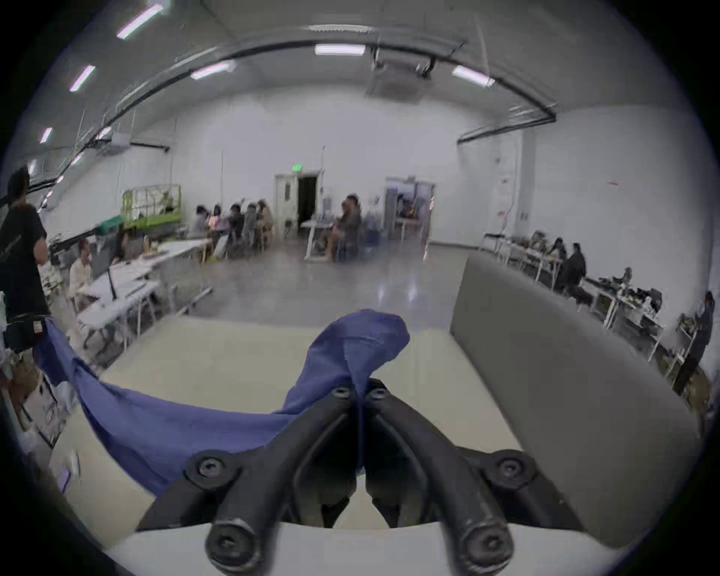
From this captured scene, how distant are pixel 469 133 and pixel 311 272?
6.960m

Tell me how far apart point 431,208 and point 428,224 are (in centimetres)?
53.5

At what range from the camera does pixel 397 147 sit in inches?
224.87

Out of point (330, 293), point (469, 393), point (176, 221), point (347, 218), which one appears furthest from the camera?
point (176, 221)

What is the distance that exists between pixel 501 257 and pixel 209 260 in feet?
27.070

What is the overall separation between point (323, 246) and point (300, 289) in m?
1.879

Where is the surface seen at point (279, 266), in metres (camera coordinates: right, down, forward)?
(-1.545, -0.427, 3.908)

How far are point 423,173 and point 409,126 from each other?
1.653 meters

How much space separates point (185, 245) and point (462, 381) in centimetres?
310.3

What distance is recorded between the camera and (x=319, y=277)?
346.8cm

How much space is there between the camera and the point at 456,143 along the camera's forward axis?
5.664 meters

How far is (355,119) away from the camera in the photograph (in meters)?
5.255

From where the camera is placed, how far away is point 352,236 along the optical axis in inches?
156.95

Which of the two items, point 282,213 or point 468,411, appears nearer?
point 468,411

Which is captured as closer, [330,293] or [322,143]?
[330,293]

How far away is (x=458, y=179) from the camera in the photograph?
20.271 feet

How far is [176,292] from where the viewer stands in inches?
96.97

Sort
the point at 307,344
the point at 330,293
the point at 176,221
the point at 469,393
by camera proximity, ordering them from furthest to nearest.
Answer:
the point at 176,221, the point at 330,293, the point at 307,344, the point at 469,393

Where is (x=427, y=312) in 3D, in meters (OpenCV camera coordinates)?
(0.856, 0.304, 2.613)

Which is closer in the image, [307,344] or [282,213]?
[307,344]

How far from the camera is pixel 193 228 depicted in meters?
3.554

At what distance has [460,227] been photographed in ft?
22.459

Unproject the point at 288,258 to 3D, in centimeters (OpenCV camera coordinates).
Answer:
(-155.6, -64.4, 443.9)
